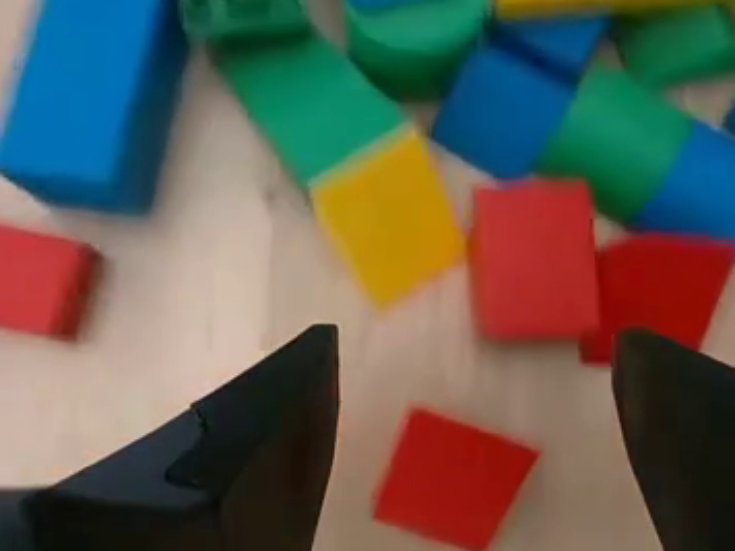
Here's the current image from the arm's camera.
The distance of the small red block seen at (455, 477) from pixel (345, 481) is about 2.8 cm.
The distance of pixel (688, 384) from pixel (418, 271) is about 10.1 cm.
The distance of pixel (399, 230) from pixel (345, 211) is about 1.6 cm.
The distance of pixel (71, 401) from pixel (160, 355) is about 2.4 cm.
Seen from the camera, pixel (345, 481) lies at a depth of 17.3 cm.
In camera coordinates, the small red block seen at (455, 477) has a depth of 16.4 cm.
